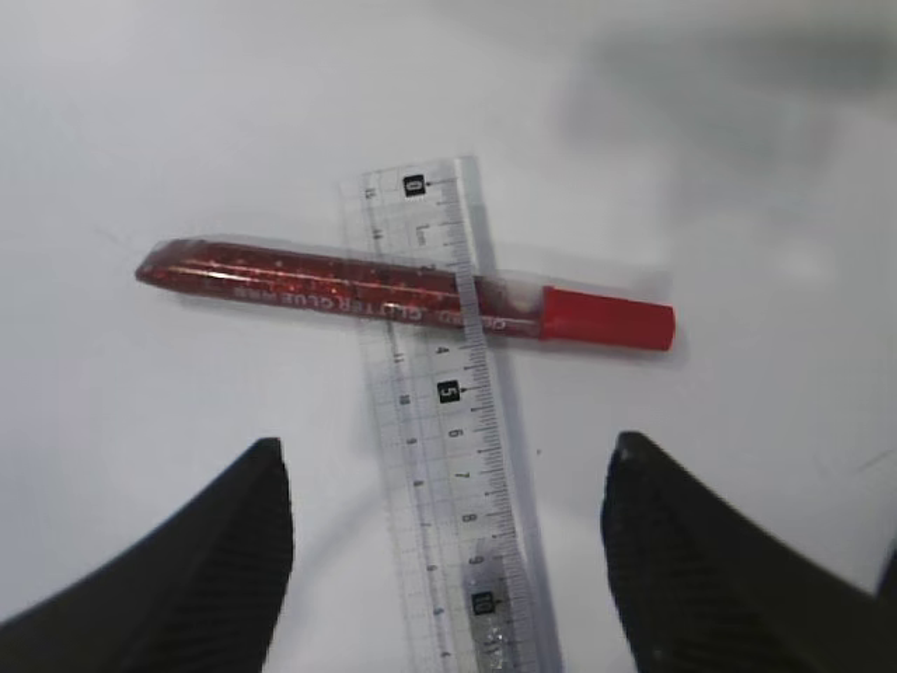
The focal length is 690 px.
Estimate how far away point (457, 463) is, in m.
0.167
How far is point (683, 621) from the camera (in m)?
0.087
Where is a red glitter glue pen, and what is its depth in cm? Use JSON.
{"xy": [201, 267], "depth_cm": 16.6}
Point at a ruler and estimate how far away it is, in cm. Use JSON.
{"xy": [474, 620], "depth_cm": 16.9}
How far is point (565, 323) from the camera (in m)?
0.167
